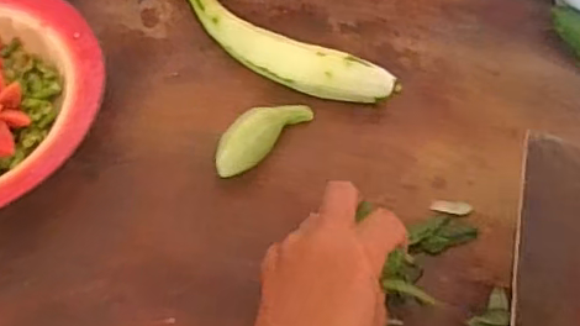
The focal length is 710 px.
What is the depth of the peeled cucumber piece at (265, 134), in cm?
53.2
